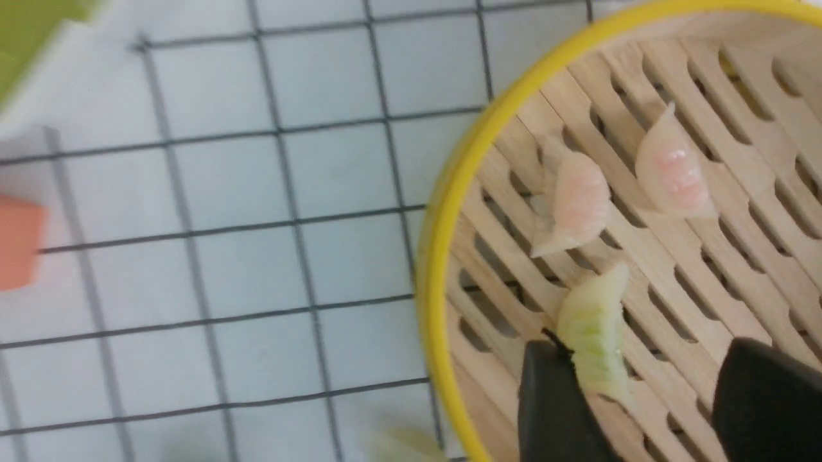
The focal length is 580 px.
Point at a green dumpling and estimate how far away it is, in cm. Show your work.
Pixel: (593, 340)
Edge pixels: (592, 274), (594, 392)
Apparent size = √((594 − 592)² + (392 − 274)²) = 118 px
True size ≈ 5.1 cm
Distance from the camera = focal length × true size / apparent size = 580 × 5.1 / 118 = 25.1 cm
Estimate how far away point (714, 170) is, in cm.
24.9
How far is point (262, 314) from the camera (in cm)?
27.2
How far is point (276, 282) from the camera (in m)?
0.27
